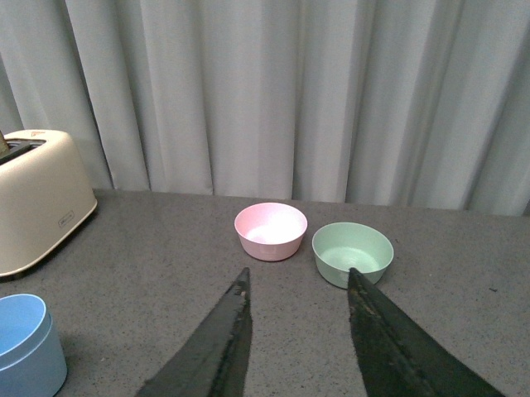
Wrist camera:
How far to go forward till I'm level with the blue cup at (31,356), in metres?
Looks like 0.114m.

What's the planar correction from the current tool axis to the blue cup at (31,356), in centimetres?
It's 22.5cm to the left and 20.6cm down in the gripper's frame.

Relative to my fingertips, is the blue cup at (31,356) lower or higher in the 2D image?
In the 2D image, the blue cup at (31,356) appears lower than the fingertips.

